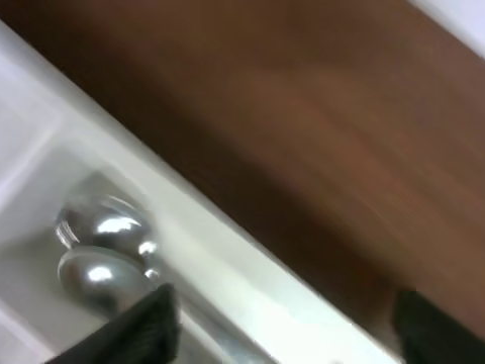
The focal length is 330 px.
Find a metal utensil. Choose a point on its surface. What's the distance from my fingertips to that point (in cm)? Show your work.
Where the fingertips would meet: pixel (283, 301), depth ≈ 9.5 cm
Metal utensil: pixel (103, 281), depth ≈ 22.3 cm
Ahead = object depth - fingertip depth = 22.3 - 9.5 = 12.8 cm
Right of the fingertips ≈ -12.3 cm
Down from the fingertips ≈ 3.4 cm
Total distance = √(ahead² + right² + down²) = √(12.8² + (-12.3)² + 3.4²) = 18.1 cm
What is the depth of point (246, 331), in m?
0.23
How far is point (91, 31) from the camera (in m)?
0.25
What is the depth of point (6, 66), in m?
0.20
